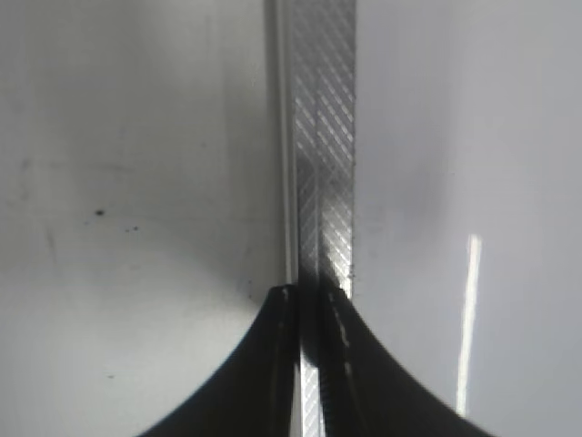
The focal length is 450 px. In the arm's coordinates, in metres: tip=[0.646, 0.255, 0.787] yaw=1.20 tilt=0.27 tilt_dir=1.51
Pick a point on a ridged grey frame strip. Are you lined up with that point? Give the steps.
Ridged grey frame strip: pixel (323, 137)
Where the gripper would land: (294, 322)
Gap right in the picture ≈ 0.003 m
Gap up in the picture ≈ 0.054 m
Picture right, in the arm's axes = (cos(yaw), sin(yaw)) = (cos(1.20), sin(1.20)) = (0.362, 0.932)
Picture up, in the arm's axes = (-sin(yaw), cos(yaw)) = (-0.932, 0.362)
Move = gap right × picture right + gap up × picture up = 0.003 × (0.362, 0.932) + 0.054 × (-0.932, 0.362) = (-0.049, 0.022) m
Target = tip + move = (0.646, 0.255) + (-0.049, 0.022) = (0.597, 0.277) m
Length of the move = √((-0.049)² + 0.022²) = 0.054 m
Lined up (within 0.02 m)? 0.054 ≥ 0.02, so no
